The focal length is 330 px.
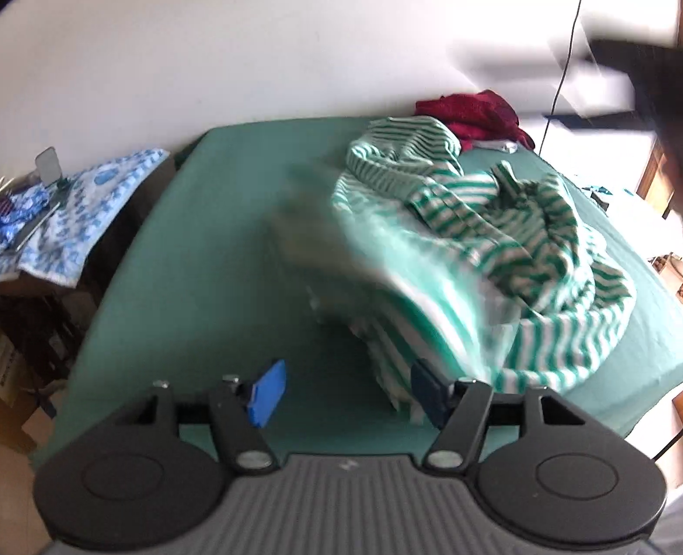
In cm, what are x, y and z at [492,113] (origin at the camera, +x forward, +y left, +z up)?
(59.3, -32.6, 36.3)

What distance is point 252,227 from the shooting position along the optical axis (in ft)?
1.215

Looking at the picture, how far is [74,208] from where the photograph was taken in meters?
0.439

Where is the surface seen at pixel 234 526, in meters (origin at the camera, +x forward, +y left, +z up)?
(0.041, 0.018, -0.041)

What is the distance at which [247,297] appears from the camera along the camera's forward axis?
0.287 metres

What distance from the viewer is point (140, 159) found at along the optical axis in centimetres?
58.9

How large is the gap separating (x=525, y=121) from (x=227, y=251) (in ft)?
2.923

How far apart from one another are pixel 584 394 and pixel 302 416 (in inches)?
9.08

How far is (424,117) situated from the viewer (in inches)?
22.48

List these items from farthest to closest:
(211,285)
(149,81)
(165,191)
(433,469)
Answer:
(149,81) > (165,191) > (211,285) > (433,469)

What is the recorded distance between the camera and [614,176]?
0.904 meters

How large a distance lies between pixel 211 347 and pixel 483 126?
666 mm

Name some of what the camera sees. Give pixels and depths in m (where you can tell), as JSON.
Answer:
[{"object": "dark red garment", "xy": [476, 114], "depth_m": 0.601}, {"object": "green table", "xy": [202, 280], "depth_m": 0.303}, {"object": "blue patterned cloth", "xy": [80, 214], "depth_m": 0.422}, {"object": "green-and-white striped garment", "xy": [494, 258]}]

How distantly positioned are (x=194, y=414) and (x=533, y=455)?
0.096m

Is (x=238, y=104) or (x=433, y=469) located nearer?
(x=433, y=469)

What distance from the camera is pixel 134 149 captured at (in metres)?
0.681

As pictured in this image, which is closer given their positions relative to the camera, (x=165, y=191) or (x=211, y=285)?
(x=211, y=285)

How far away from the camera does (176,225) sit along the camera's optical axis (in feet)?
1.231
